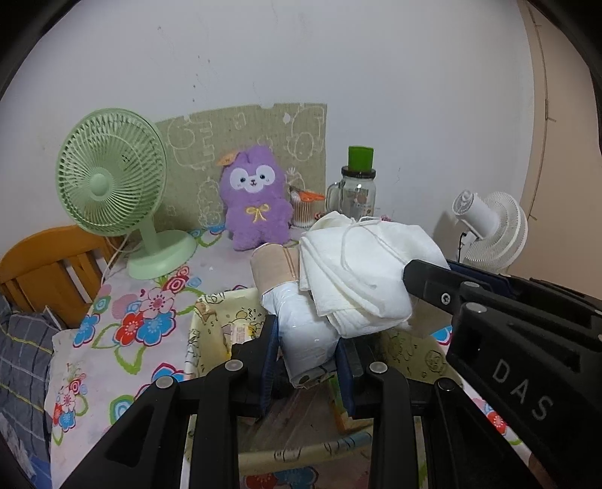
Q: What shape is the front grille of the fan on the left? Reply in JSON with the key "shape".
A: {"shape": "round"}
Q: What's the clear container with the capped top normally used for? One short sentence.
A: It is normally used for holding liquid.
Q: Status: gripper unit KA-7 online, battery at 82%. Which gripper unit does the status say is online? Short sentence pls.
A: Gripper unit KA-7 is online.
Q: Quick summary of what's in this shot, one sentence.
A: A black gripper holds a white bundle above a patterned bin on a floral-covered table, with two fans, a purple plush toy and a capped clear bottle behind it.
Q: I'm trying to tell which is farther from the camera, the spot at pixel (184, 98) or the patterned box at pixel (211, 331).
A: spot at pixel (184, 98)
